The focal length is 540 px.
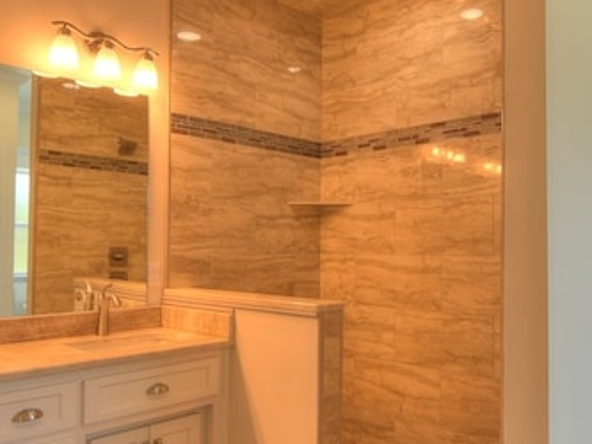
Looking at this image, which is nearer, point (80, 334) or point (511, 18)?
point (511, 18)

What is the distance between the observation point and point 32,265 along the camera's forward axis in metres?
2.48

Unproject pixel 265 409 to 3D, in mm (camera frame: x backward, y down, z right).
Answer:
(-2155, 754, -114)

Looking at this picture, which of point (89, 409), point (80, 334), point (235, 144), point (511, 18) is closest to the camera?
point (511, 18)

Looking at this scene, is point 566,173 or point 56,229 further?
point 56,229

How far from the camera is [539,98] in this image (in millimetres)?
1374

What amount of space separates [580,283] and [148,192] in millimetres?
2049

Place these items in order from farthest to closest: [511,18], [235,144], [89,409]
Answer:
[235,144] > [89,409] > [511,18]

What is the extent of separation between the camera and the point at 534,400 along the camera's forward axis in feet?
4.37

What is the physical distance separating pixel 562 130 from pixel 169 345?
5.41 feet

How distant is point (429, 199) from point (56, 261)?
1.91m

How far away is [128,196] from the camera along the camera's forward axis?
2.76 metres

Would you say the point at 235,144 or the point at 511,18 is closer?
the point at 511,18

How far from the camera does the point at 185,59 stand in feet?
9.77

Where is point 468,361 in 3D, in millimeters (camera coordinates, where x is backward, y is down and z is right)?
(-2785, 751, 929)

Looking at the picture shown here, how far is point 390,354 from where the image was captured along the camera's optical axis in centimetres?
315

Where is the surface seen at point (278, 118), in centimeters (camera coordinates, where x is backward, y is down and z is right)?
(-343, -63, -9)

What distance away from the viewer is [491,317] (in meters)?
2.71

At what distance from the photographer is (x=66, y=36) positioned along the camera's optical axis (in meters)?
2.61

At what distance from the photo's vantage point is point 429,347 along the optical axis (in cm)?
296

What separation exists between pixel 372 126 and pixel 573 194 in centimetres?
197

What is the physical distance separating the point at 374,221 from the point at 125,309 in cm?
150

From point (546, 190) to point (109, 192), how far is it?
206 cm
